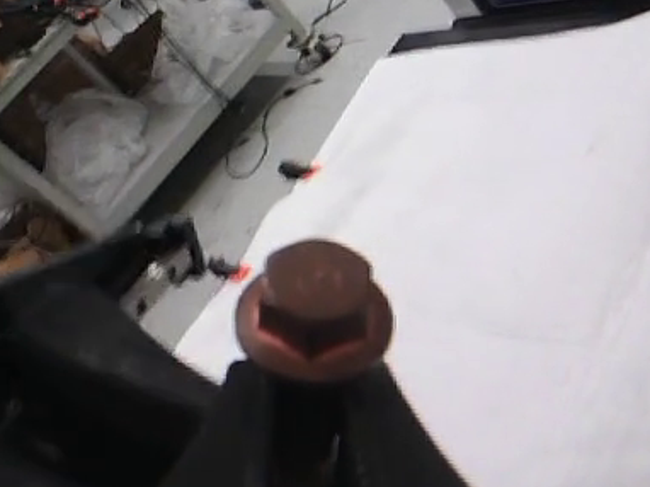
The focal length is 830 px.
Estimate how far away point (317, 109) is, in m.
2.633
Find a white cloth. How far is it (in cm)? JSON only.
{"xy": [592, 213], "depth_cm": 57.1}
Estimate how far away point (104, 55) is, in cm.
289.0
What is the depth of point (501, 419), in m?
0.504
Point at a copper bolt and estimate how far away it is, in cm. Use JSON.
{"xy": [313, 315], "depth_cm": 10.5}
